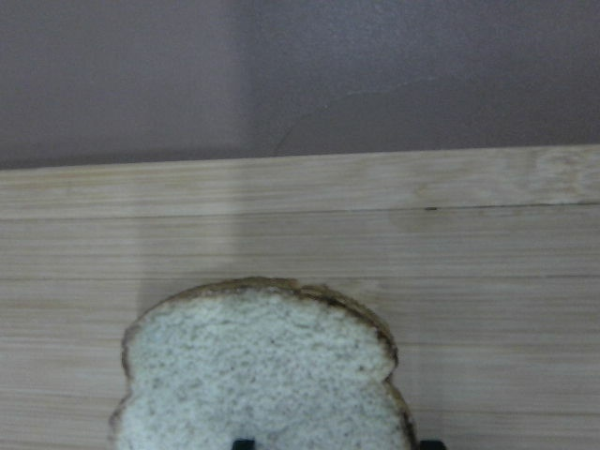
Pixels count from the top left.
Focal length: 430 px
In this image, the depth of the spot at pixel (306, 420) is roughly 14.5 centimeters.
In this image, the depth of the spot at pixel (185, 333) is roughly 15.0 centimeters.
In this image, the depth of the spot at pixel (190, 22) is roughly 16.9 centimeters.
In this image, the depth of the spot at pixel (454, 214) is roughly 14.4 centimeters.
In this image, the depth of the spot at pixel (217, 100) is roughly 16.9 centimeters.
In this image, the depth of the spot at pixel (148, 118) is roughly 17.3 centimeters.
